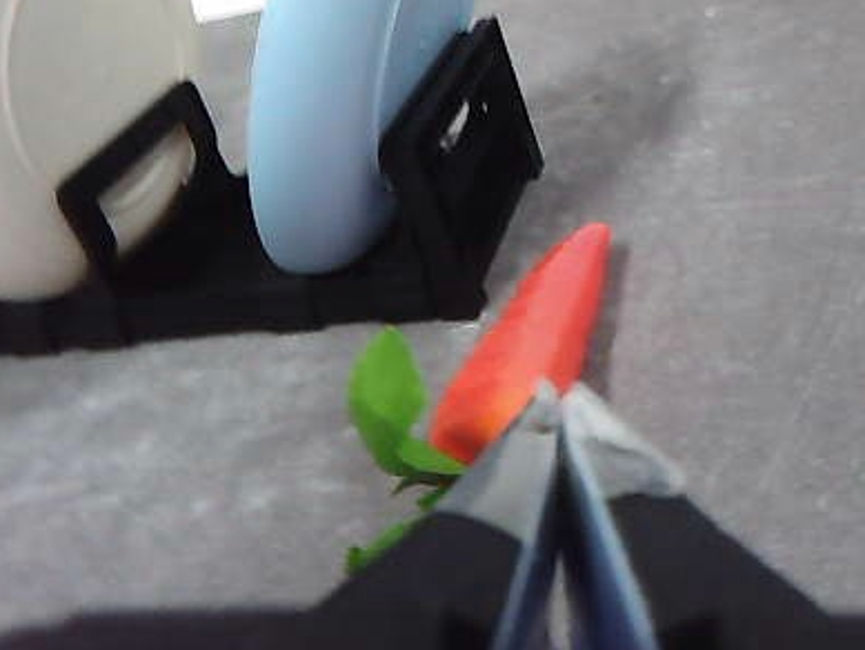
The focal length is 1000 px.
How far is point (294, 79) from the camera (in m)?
0.308
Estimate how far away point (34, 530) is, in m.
0.354
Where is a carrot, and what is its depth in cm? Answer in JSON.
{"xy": [528, 335], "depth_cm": 31.8}
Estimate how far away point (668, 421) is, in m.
0.316
